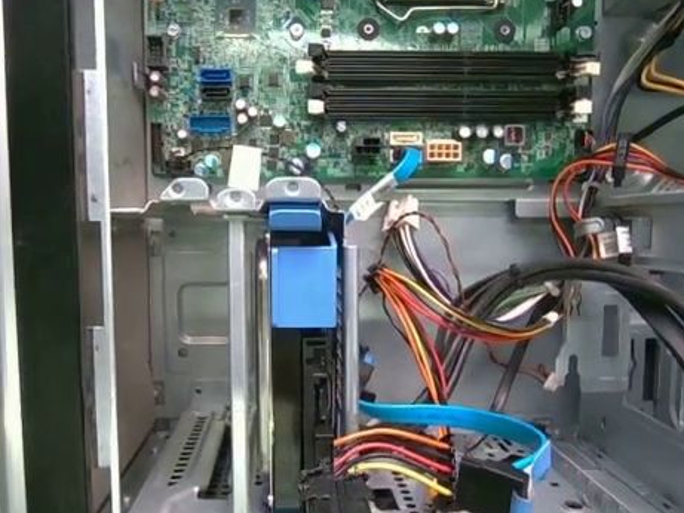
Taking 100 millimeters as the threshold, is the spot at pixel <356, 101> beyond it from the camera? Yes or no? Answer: Yes
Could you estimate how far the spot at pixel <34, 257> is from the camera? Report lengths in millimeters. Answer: I'd estimate 166 millimeters.
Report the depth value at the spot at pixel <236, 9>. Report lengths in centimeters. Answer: Close to 32.1 centimeters.
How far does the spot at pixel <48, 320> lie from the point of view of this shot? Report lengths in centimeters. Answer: Roughly 16.7 centimeters.
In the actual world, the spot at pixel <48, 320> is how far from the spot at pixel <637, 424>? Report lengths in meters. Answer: Estimated: 0.279 meters.
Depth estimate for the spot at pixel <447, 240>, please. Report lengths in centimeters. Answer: Roughly 35.0 centimeters from the viewpoint.
